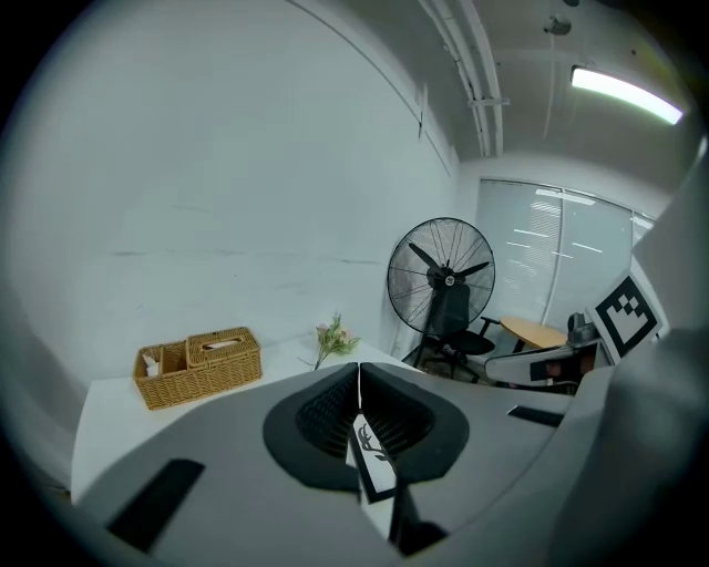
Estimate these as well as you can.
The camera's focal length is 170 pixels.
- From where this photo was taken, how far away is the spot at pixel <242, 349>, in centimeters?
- approximately 34 centimeters
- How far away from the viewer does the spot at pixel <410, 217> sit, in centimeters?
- approximately 103 centimeters
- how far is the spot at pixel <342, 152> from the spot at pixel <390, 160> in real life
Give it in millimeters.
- approximately 342 millimeters
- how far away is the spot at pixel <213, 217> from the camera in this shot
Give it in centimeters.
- approximately 32 centimeters
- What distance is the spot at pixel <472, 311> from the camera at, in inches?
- approximately 40 inches
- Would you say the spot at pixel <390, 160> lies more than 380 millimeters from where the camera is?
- yes
